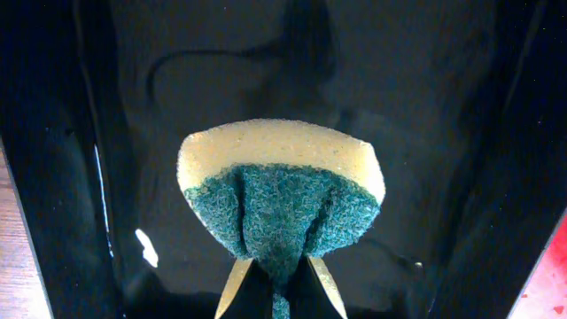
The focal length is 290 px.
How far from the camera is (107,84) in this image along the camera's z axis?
0.398ft

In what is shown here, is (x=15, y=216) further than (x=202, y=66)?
Yes

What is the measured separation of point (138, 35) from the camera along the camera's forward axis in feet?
0.379

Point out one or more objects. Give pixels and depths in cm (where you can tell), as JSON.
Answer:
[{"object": "yellow-and-green sponge", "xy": [281, 191]}, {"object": "black tray", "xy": [425, 105], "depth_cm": 12.2}]

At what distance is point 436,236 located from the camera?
0.471 ft

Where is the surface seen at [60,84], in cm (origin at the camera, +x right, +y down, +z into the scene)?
(-8.5, -2.9, 10.8)

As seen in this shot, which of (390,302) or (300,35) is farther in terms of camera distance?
(390,302)

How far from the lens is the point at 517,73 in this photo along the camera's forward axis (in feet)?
0.370

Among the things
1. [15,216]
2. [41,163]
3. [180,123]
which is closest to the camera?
[41,163]

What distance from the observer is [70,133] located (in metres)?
0.115

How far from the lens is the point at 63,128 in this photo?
11.1cm

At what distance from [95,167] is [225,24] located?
0.285 feet

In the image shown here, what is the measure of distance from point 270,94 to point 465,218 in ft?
0.357

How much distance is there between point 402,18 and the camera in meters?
0.110

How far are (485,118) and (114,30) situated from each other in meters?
0.158

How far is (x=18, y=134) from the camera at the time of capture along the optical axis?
0.310 ft

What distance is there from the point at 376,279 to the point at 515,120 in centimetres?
10.1

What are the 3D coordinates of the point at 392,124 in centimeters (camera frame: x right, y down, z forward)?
(4.7, -1.6, 12.6)
